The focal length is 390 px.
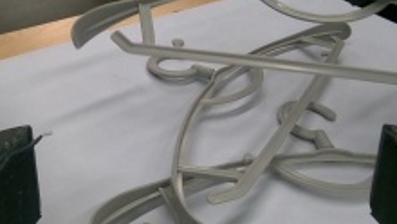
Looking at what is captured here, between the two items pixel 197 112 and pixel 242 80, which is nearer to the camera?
pixel 197 112

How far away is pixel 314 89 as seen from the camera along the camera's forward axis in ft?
1.363

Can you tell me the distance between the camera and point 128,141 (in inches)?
13.99

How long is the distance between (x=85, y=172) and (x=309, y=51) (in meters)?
0.342

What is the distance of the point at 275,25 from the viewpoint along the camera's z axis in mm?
579

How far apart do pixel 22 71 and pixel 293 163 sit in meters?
0.300

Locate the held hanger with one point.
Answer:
(324, 71)

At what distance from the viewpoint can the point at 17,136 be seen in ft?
0.272

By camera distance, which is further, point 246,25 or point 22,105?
point 246,25

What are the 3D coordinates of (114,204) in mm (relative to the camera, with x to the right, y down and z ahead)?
(-60, 66, 274)

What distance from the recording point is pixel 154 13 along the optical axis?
0.607m

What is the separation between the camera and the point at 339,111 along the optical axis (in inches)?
17.14

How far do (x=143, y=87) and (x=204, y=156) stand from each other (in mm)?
116

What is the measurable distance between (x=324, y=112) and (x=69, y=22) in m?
0.366

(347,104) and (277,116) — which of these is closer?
(277,116)

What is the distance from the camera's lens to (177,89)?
428 mm

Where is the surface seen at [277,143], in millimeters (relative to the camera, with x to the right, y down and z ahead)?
(63, 26, 328)

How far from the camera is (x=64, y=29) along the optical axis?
535 millimetres
